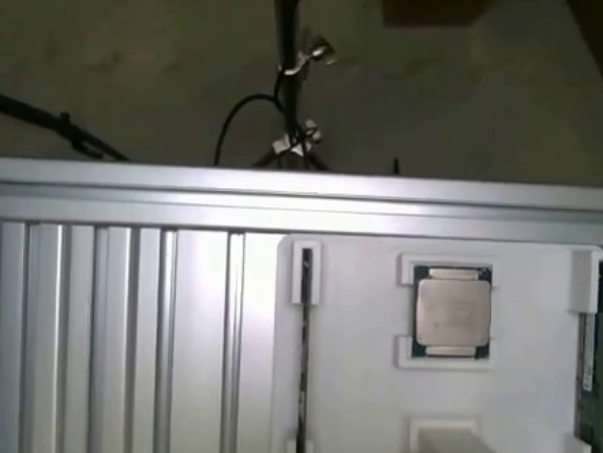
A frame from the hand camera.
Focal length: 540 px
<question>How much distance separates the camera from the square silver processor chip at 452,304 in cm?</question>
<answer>About 29.9cm.</answer>
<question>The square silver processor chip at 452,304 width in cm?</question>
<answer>About 4.2cm.</answer>
